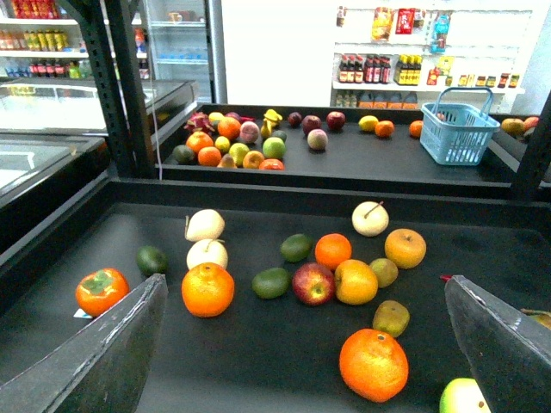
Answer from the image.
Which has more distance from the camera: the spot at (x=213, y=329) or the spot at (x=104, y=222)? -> spot at (x=104, y=222)
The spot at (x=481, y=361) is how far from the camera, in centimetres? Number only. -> 8.6
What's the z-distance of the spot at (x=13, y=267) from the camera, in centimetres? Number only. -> 66.3
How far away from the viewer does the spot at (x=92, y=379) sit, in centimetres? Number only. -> 6.7
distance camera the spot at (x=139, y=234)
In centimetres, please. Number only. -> 87.8
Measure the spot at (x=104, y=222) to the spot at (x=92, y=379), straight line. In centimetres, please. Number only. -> 95.9
